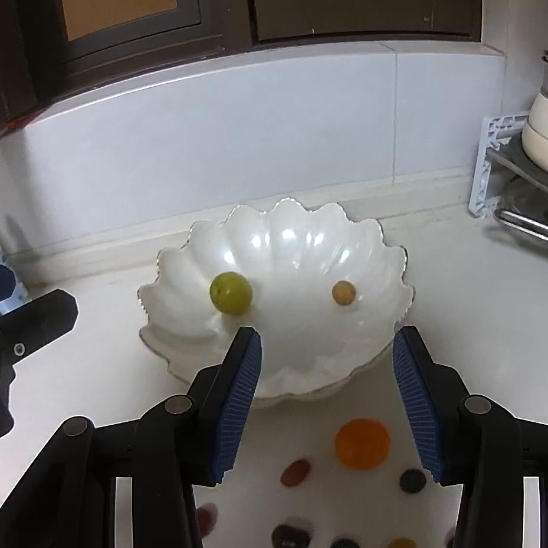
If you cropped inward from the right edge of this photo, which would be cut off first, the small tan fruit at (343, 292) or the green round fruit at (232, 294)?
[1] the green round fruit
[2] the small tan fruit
2
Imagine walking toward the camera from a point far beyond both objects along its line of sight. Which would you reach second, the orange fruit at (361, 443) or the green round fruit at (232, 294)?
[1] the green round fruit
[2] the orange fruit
2
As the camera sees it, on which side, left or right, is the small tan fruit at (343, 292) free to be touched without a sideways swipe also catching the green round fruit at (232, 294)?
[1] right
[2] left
1
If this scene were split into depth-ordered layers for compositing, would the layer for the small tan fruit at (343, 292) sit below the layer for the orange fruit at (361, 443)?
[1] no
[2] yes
2
